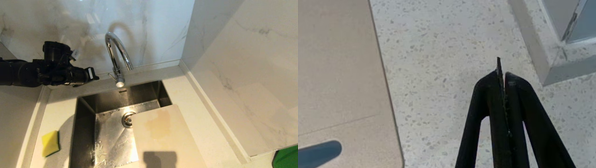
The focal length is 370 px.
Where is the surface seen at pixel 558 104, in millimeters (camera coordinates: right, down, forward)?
(99, 18, 318)

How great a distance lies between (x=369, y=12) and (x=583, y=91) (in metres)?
0.210

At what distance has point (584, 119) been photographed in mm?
311

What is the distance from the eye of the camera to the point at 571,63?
1.005ft

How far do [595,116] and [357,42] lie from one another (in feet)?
0.733

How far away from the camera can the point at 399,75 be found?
1.094ft

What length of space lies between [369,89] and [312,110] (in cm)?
5.2

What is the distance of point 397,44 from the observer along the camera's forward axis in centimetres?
34.4

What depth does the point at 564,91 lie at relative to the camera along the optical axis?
1.059 ft

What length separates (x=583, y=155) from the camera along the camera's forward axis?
0.299 metres

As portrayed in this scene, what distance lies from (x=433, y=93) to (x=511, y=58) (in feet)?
0.257

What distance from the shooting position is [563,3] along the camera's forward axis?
285 millimetres

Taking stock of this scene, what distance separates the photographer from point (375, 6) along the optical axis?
0.356m

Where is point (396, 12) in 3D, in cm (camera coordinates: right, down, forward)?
(-4.7, -6.8, 35.4)

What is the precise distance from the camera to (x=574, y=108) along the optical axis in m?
0.316

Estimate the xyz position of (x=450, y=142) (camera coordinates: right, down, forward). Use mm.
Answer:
(4, 50, 310)

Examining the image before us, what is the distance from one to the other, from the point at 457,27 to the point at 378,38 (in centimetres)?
7.3

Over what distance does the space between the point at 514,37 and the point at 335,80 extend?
16.8cm
